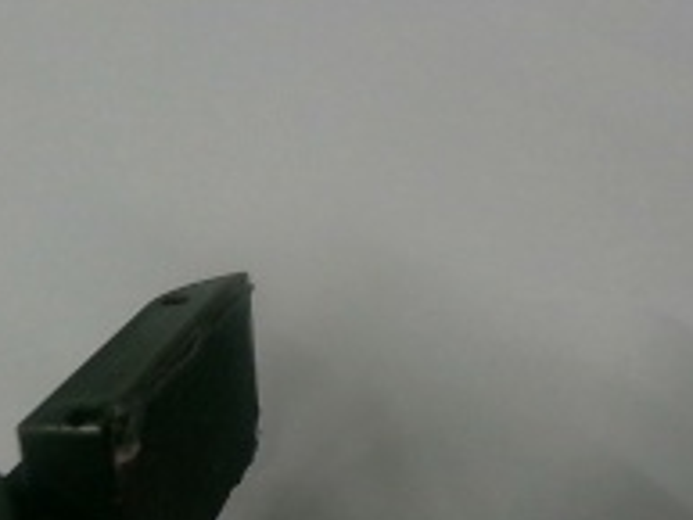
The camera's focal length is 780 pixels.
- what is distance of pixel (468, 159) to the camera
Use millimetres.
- 172 millimetres
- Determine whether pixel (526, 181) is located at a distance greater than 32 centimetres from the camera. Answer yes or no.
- No
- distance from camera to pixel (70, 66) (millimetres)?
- 188 millimetres
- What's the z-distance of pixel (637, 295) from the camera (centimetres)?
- 15.1 centimetres
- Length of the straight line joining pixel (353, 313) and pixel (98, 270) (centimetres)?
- 4.9 centimetres
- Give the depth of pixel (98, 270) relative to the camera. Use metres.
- 0.155 metres
